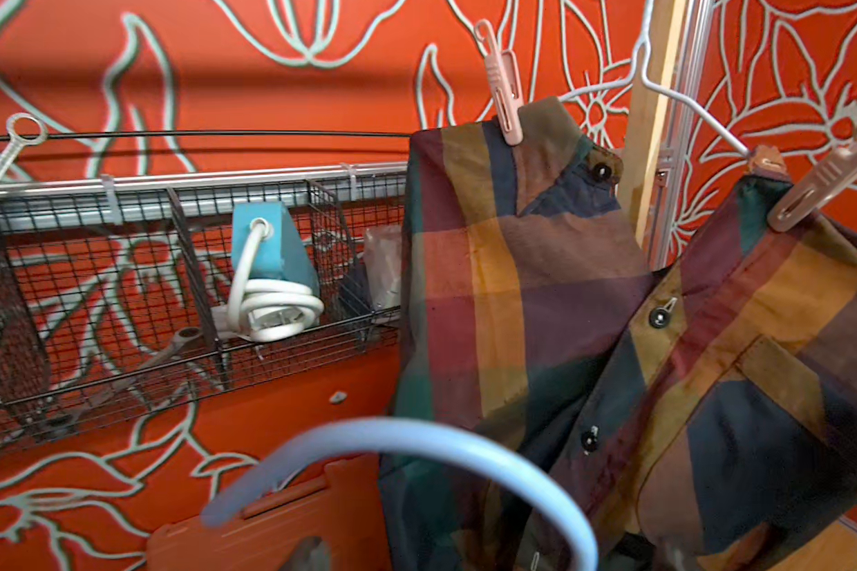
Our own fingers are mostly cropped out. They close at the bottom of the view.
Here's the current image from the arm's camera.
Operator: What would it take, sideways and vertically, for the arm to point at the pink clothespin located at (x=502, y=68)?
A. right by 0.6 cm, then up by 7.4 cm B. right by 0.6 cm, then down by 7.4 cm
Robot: A.
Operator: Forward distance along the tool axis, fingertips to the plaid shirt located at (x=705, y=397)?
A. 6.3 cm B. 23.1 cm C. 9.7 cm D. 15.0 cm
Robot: D.
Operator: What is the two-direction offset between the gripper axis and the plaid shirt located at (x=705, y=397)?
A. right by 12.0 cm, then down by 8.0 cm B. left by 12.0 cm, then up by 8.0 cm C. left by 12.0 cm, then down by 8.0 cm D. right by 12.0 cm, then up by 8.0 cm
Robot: A.
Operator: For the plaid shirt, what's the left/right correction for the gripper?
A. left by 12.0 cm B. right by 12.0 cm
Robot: B.
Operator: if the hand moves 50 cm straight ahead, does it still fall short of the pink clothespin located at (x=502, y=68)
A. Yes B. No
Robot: B.
